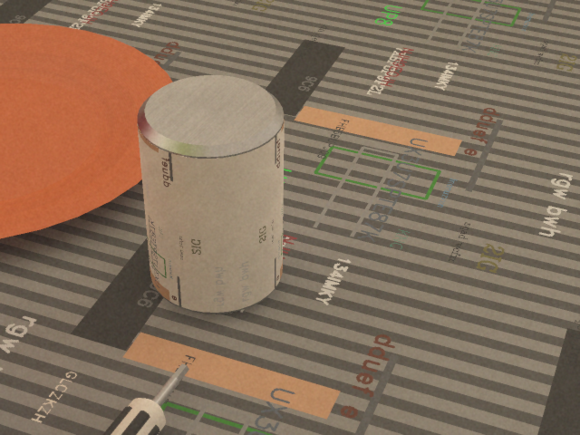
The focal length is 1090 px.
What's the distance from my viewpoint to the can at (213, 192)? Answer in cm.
53.7

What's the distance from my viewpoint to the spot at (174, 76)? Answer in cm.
78.9

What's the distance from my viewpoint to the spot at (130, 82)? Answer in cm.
75.6

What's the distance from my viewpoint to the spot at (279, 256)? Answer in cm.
59.5

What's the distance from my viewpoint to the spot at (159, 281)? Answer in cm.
59.2

